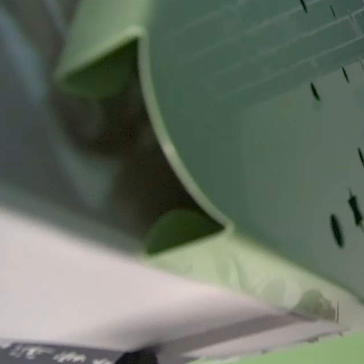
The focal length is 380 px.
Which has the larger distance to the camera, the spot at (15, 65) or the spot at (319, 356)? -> the spot at (319, 356)
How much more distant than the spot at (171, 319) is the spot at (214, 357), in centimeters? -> 3.6 cm
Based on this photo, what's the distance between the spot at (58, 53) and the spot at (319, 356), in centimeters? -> 25.2 cm
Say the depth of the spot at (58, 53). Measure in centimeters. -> 5.1 cm
